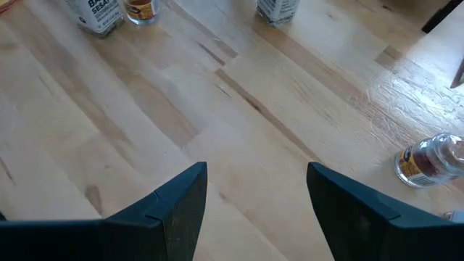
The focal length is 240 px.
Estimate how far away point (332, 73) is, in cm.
29.2
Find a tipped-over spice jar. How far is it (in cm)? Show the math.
Position in the image: (429, 163)
Edges: (426, 138), (435, 184)
Size in the image = sqrt((435 - 426)**2 + (184 - 138)**2) = 47 px
Physical size ~ 4.3 cm
Distance from the camera = focal length * physical size / size in the image = 240 * 4.3 / 47 = 22.0 cm
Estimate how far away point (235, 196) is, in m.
0.217
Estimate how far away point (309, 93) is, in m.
0.275
